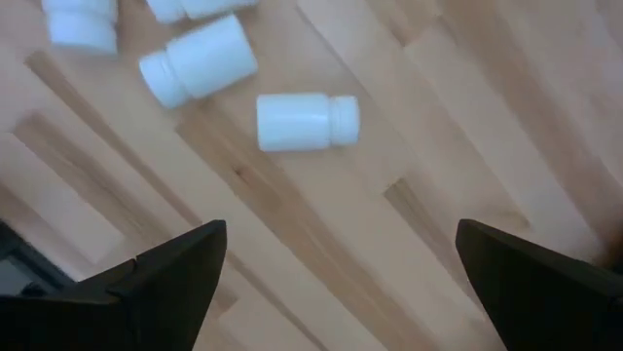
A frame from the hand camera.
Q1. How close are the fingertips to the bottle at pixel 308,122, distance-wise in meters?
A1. 0.120 m

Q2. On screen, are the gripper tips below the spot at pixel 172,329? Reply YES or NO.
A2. NO

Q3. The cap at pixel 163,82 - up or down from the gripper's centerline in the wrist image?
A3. Up

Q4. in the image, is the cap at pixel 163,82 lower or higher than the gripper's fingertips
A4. Higher

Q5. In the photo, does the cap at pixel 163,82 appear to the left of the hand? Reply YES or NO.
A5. YES

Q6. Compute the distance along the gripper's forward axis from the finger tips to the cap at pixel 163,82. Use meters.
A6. 0.114 m

